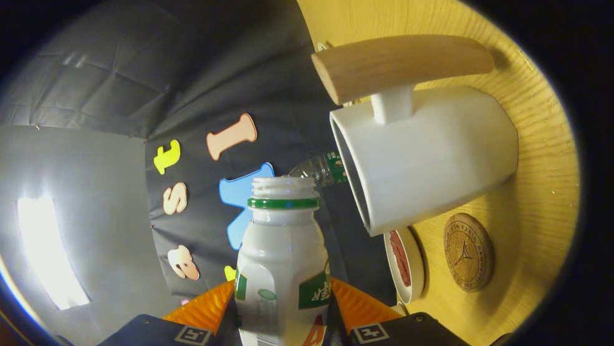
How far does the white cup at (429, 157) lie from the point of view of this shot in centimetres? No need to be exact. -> Approx. 6 cm
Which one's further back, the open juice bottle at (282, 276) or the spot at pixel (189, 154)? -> The spot at pixel (189, 154)
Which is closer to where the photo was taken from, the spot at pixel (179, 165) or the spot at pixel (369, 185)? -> The spot at pixel (369, 185)
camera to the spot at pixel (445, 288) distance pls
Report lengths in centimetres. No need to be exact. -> Approx. 15 cm
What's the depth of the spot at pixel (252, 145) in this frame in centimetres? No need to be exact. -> Approx. 88 cm
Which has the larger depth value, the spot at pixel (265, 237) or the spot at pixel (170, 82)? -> The spot at pixel (170, 82)
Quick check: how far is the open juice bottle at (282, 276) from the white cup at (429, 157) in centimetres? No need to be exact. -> Approx. 8 cm
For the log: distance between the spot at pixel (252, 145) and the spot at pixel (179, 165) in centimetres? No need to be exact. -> Approx. 50 cm
